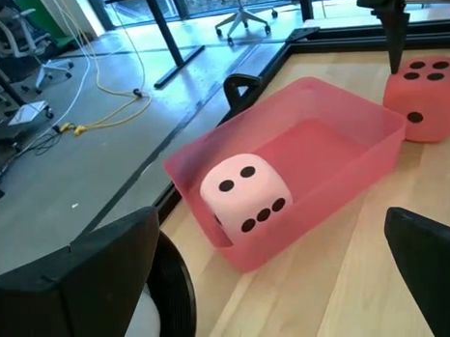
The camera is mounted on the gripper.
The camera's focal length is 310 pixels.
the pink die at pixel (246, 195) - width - 7.8cm
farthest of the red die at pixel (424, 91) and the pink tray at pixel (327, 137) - the pink tray
